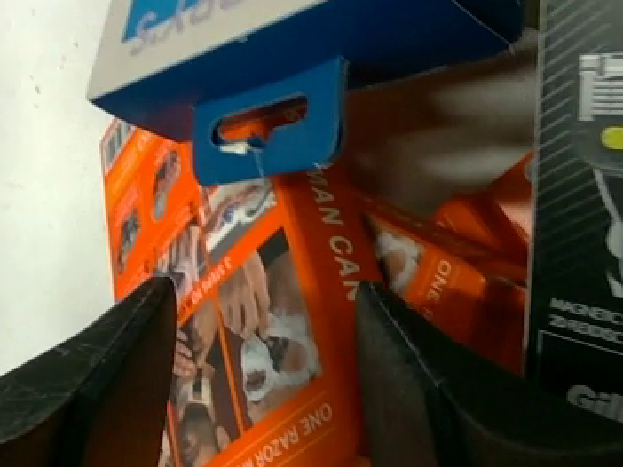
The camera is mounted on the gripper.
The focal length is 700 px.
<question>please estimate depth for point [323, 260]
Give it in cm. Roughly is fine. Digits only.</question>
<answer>16</answer>
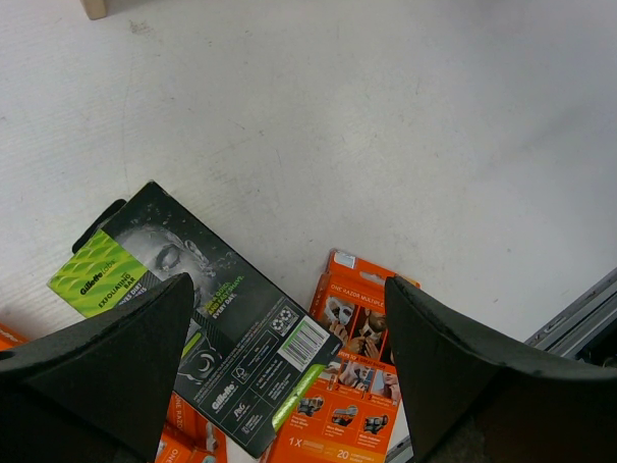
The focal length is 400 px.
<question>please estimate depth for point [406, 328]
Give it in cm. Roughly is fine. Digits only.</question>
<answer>12</answer>
